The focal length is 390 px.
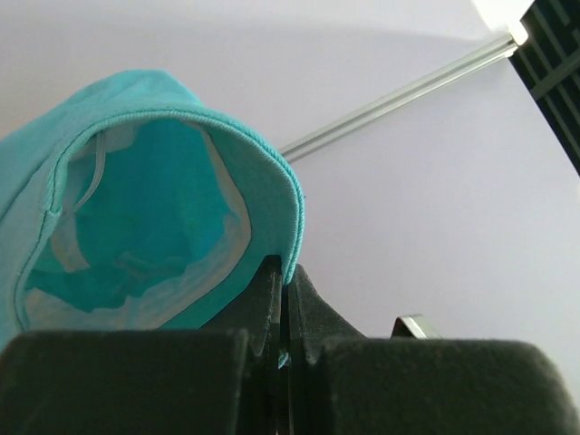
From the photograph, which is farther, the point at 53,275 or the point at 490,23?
the point at 490,23

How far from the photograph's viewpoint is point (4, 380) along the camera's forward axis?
0.103 feet

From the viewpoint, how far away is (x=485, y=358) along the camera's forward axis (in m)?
0.033

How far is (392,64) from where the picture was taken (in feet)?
2.083

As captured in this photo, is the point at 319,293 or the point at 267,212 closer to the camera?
the point at 267,212

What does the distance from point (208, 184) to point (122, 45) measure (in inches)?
9.07

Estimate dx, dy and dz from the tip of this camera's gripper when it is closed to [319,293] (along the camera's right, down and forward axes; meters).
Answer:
(0.061, 0.132, 0.636)

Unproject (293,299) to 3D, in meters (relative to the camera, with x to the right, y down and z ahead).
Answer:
(0.001, 0.021, 0.102)

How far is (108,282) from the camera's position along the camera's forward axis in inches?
6.83

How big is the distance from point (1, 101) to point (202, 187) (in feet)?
0.870

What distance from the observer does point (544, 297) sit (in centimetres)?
72.4

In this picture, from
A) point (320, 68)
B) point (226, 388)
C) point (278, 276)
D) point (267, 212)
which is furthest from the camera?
point (320, 68)

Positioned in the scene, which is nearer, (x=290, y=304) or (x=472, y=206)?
(x=290, y=304)

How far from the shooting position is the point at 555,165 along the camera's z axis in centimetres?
73.8

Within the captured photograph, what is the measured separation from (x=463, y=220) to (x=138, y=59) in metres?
0.639

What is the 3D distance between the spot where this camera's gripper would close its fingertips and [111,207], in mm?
86

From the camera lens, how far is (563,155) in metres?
0.737

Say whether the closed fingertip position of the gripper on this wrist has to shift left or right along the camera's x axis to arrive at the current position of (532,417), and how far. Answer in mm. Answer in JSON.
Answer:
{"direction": "right", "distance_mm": 21}

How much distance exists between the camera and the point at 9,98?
0.317 meters

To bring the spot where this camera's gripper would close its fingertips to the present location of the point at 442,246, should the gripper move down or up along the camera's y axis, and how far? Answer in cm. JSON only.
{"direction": "down", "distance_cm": 3.5}

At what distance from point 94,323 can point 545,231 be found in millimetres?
800

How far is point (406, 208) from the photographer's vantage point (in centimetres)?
77.1

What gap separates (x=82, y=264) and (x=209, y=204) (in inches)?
2.51

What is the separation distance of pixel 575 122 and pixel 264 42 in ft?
7.950

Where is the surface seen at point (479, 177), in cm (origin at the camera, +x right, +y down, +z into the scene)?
(36.7, -7.8, 75.6)

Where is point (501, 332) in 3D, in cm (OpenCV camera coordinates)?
(39.7, 21.5, 73.0)

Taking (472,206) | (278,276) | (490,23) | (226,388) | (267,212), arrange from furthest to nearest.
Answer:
(472,206), (490,23), (267,212), (278,276), (226,388)
